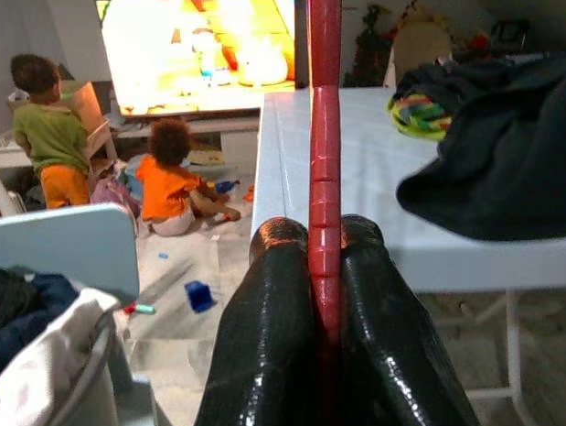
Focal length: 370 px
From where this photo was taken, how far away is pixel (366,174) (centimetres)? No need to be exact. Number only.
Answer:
40
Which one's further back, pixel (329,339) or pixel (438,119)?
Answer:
pixel (438,119)
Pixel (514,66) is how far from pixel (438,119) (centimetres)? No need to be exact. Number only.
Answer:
11
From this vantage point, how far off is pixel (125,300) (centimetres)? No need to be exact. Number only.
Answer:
63
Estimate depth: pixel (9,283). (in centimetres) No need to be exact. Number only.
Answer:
45
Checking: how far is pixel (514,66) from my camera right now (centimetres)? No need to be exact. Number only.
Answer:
44
